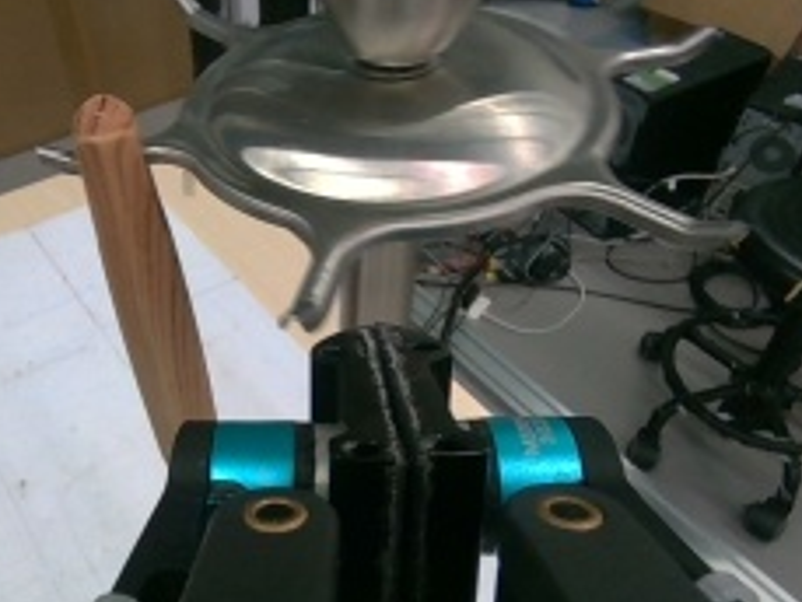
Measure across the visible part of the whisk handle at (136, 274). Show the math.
Real size ≈ 1.5 cm
Opposite edges: (109, 282), (176, 263)
Size in the image = √((176 - 109)² + (282 - 263)²) = 70 px
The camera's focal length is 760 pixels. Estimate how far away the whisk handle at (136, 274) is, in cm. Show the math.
Distance from the camera = focal length · real size / size in the image = 760 · 1.5 / 70 = 16.3 cm
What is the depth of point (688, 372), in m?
1.450
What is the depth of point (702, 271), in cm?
164.0
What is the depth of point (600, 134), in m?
0.135
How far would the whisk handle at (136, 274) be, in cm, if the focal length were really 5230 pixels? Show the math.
Distance from the camera = focal length · real size / size in the image = 5230 · 1.5 / 70 = 112.1 cm
